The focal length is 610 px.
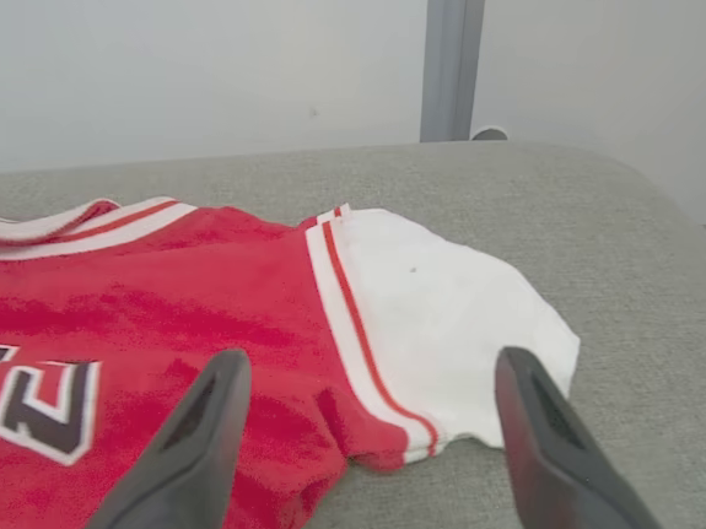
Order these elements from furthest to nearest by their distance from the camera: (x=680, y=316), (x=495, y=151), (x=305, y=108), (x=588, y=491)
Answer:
(x=305, y=108) > (x=495, y=151) > (x=680, y=316) > (x=588, y=491)

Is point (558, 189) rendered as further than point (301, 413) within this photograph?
Yes

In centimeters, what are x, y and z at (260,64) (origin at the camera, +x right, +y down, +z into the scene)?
(-7.5, -16.2, 49.0)

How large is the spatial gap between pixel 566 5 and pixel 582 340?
0.42 meters

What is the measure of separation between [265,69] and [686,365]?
379 mm

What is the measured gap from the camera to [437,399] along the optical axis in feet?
0.69

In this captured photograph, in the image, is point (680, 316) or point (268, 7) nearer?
point (680, 316)

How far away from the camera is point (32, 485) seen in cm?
15.5

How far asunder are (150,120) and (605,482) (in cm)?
49.4

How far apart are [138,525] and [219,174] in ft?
0.99

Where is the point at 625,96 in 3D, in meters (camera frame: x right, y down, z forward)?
(0.283, -0.175, 0.625)

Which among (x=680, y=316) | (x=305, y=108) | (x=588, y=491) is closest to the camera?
(x=588, y=491)

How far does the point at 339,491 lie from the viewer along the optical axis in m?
0.20

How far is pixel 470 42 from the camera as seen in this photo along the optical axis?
56.6cm

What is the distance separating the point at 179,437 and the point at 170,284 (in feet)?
0.45

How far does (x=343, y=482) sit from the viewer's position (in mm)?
203

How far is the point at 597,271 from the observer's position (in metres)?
0.29

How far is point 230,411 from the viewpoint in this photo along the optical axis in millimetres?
88

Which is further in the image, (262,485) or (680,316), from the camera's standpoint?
(680,316)

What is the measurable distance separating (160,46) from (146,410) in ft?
1.24

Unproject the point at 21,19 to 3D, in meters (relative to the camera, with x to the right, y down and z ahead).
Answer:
(-0.244, -0.180, 0.440)

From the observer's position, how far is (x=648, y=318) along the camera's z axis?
271mm

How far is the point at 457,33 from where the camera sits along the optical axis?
1.833ft
